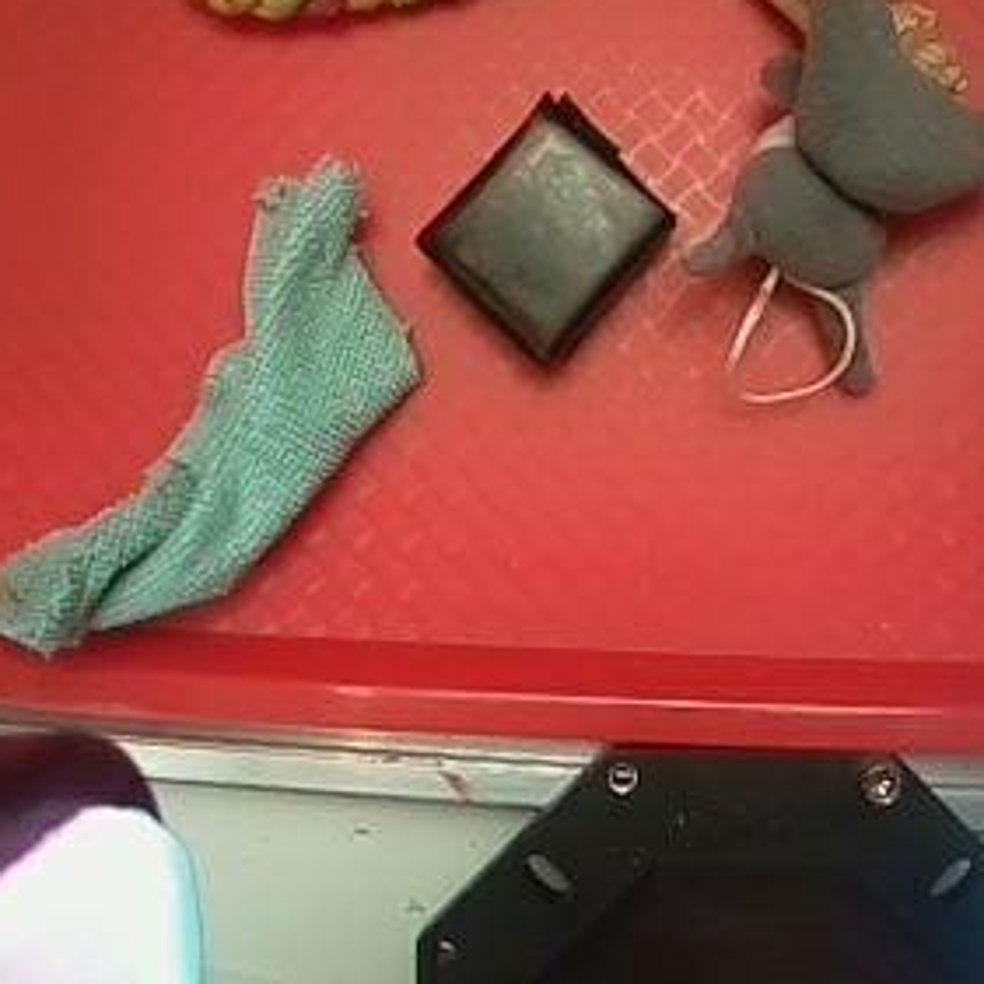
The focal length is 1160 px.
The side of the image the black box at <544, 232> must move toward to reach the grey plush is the right.
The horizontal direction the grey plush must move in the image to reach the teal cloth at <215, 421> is left.
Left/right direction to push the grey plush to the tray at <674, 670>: left.
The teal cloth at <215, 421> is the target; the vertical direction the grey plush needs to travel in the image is down.
